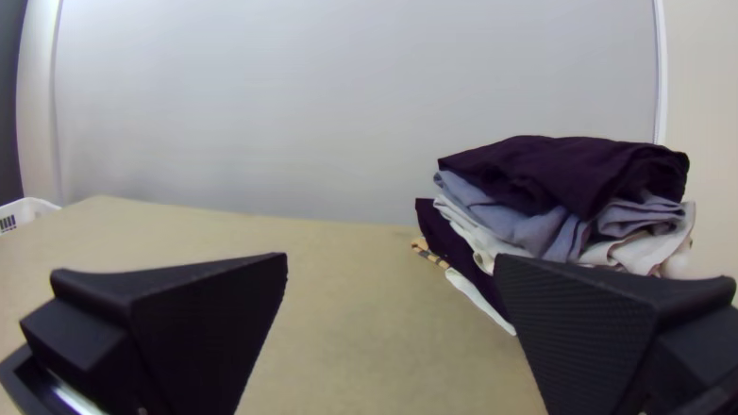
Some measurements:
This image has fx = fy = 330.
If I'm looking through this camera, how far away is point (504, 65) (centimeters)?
Around 53.7 cm.
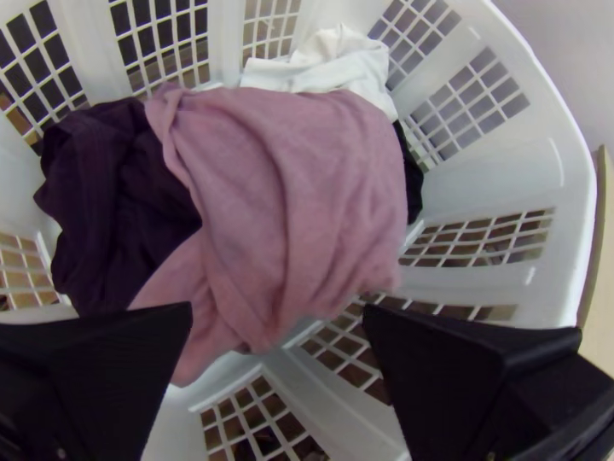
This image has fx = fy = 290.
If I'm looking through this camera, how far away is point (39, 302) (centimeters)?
Around 17.8 cm.
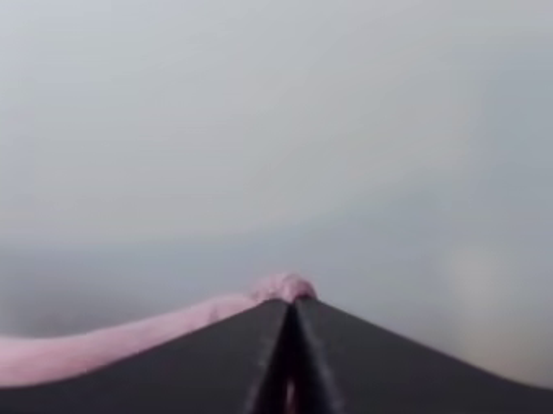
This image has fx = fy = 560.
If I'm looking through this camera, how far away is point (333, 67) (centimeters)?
Around 32.5 cm.
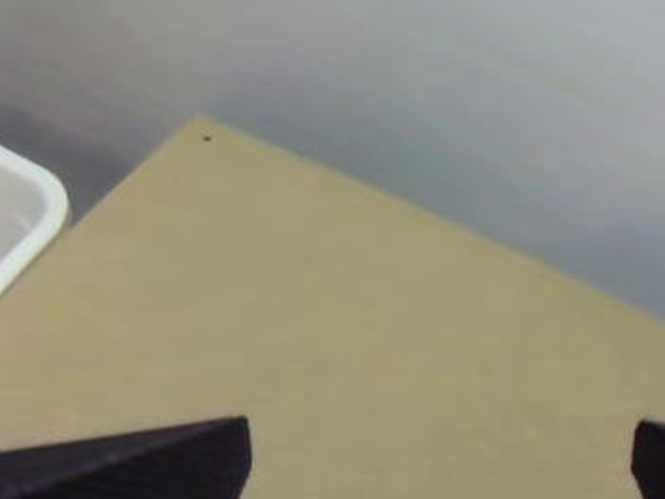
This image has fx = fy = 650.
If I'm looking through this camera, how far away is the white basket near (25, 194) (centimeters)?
Around 45.1 cm.
